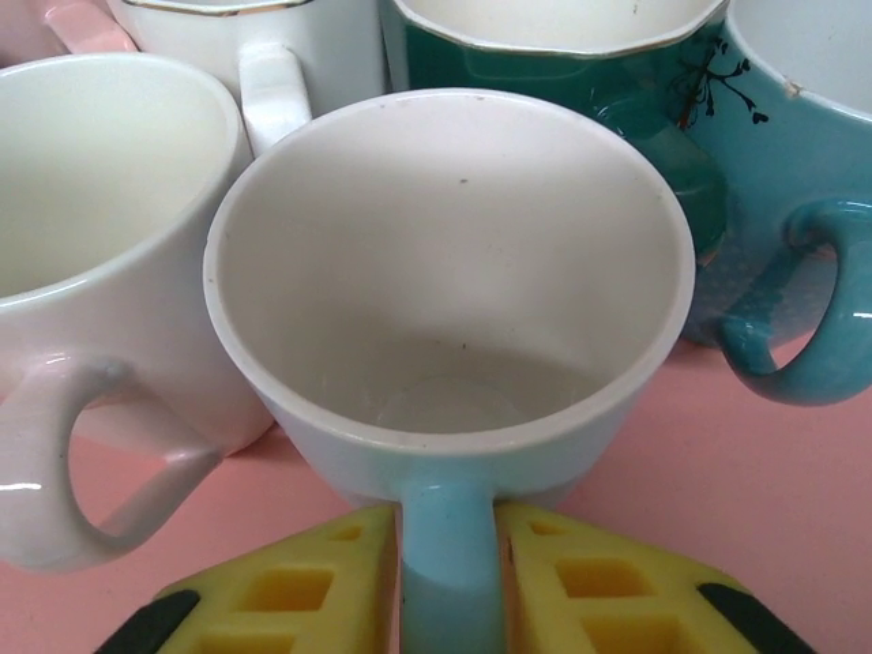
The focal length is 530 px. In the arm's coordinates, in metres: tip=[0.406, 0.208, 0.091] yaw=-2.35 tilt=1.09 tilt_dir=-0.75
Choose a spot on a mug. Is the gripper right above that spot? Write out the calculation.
Mug: pixel (450, 271)
Going straight down, the gripper lands at: (446, 529)
Offset right in the image ≈ 0.002 m
Offset up in the image ≈ 0.066 m
Image right, in the arm's axes = (cos(yaw), sin(yaw)) = (cos(-2.35), sin(-2.35)) = (-0.703, -0.711)
Image up, in the arm's axes = (-sin(yaw), cos(yaw)) = (0.711, -0.703)
Move = offset right × image right + offset up × image up = 0.002 × (-0.703, -0.711) + 0.066 × (0.711, -0.703) = (0.046, -0.048) m
New position = tip + move = (0.406, 0.208) + (0.046, -0.048) = (0.452, 0.160) m
Length of the move = √(0.046² + (-0.048)²) = 0.066 m
Lined up (within 0.02 m)? 0.066 ≥ 0.02, so no
